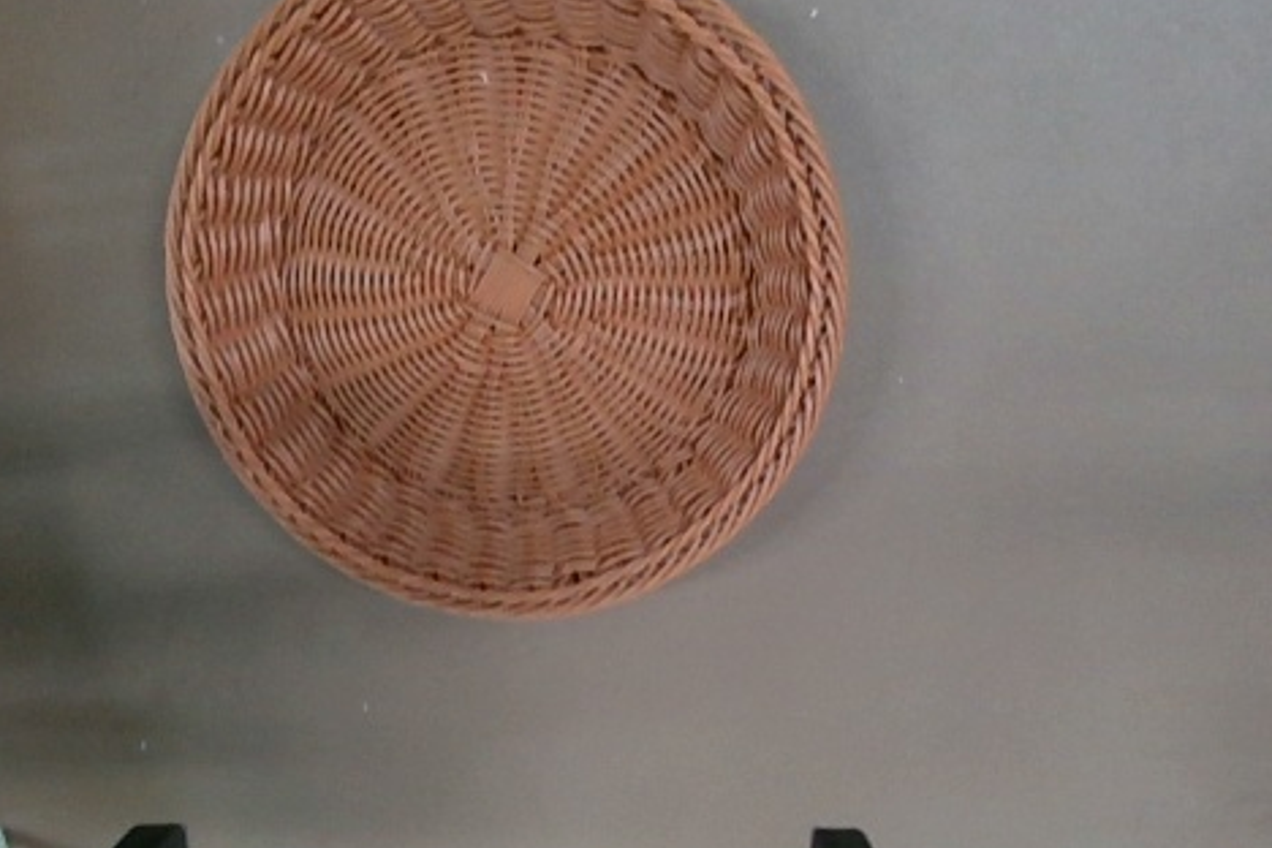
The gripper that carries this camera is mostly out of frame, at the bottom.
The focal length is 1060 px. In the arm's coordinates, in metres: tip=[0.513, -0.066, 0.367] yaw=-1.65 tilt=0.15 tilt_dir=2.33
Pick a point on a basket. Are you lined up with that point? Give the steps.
Basket: at (509, 232)
Spot straight below the gripper: (630, 412)
Offset right in the picture ≈ -0.055 m
Offset up in the picture ≈ 0.084 m
Picture right, in the arm's axes = (cos(yaw), sin(yaw)) = (cos(-1.65), sin(-1.65)) = (-0.079, -0.997)
Picture up, in the arm's axes = (-sin(yaw), cos(yaw)) = (0.997, -0.079)
Move = offset right × picture right + offset up × picture up = -0.055 × (-0.079, -0.997) + 0.084 × (0.997, -0.079) = (0.088, 0.048) m
Goal = tip + move = (0.513, -0.066) + (0.088, 0.048) = (0.601, -0.018) m
Length of the move = √(0.088² + 0.048²) = 0.100 m
Lined up (within 0.02 m)? 0.100 ≥ 0.02, so no
